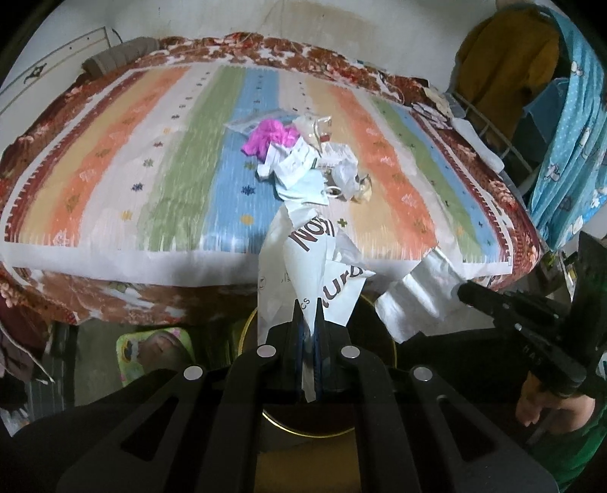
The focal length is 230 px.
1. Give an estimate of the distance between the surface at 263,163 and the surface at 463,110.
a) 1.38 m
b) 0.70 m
a)
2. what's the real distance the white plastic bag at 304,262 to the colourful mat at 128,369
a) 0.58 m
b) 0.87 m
a)
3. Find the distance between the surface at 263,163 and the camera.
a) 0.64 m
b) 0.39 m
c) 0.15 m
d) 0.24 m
b)
